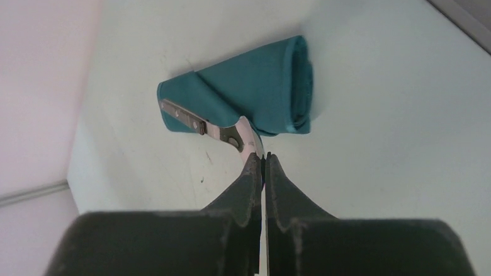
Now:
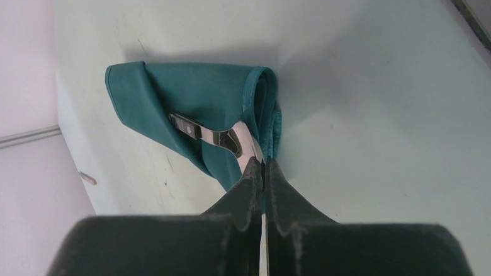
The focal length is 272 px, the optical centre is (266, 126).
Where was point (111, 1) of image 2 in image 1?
[161, 36]
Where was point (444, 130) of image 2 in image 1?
[417, 37]
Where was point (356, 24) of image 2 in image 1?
out of view
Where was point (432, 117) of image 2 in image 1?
[409, 33]
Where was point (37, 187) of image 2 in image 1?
[38, 245]
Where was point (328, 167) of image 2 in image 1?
[351, 93]
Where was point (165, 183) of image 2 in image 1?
[201, 180]
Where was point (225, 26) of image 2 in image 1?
[266, 24]
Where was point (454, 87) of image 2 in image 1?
[416, 13]
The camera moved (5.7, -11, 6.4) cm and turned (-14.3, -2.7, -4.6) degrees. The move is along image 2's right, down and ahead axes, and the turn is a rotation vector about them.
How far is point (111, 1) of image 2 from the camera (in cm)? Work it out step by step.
Same point in image 1: (161, 36)
Lens distortion: small
Corrected for the turn = (161, 36) rotated by (14.3, 2.7, 4.6) degrees = (174, -55)
Parallax in x = 174 - 111 = 63 px
Pixels from centre = 174 - 266 = -92 px
Depth = (focal length * move right - pixels from centre * move ahead) / parallax = (272 * 5.7 - (-92) * 6.4) / 63 = (1550.4 - (-588.8)) / 63 = 2139.2 / 63 = 34.0 cm
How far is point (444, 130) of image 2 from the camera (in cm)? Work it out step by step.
Same point in image 1: (417, 37)
Lens distortion: small
Corrected for the turn = (417, 37) rotated by (14.3, 2.7, 4.6) degrees = (465, -35)
Parallax in y = -35 - 130 = -165 px
Pixels from centre = -35 - 126 = -161 px
Depth = (focal length * move down - pixels from centre * move ahead) / parallax = (272 * (-11) - (-161) * 6.4) / (-165) = (-2992 - (-1030.4)) / (-165) = -1961.6 / (-165) = 11.9 cm
